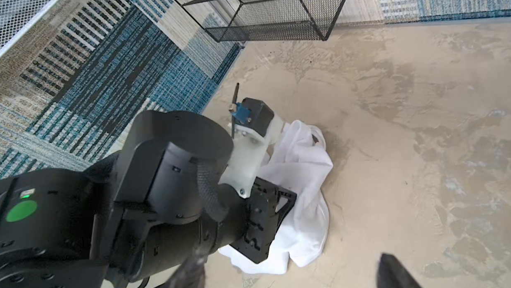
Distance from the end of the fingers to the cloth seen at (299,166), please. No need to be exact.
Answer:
0.31 m
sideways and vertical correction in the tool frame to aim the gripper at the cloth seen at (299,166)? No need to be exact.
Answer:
right 0.02 m and down 0.16 m
